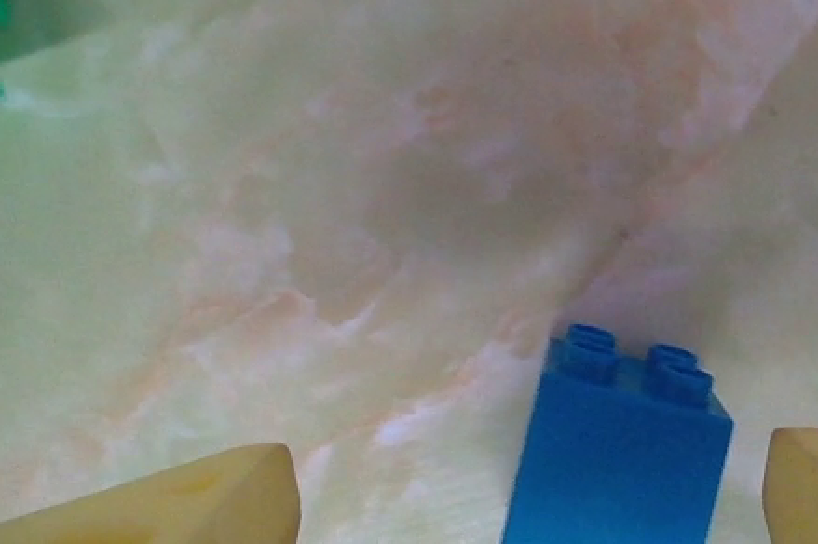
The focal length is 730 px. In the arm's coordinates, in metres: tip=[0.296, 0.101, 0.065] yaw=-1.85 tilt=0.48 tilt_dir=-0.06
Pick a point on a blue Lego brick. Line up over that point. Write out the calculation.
Blue Lego brick: at (628, 436)
Where the gripper would land: (545, 419)
Gap right in the picture ≈ 0.013 m
Gap up in the picture ≈ -0.003 m
Picture right, in the arm's axes = (cos(yaw), sin(yaw)) = (cos(-1.85), sin(-1.85)) = (-0.276, -0.961)
Picture up, in the arm's axes = (-sin(yaw), cos(yaw)) = (0.961, -0.276)
Move = gap right · picture right + gap up · picture up = 0.013 · (-0.276, -0.961) + (-0.003) · (0.961, -0.276) = (-0.006, -0.012) m
New position = tip + move = (0.296, 0.101) + (-0.006, -0.012) = (0.290, 0.089) m
Length of the move = √((-0.006)² + (-0.012)²) = 0.013 m
Lined up to begin with (within 0.02 m)? 0.013 < 0.02, so yes
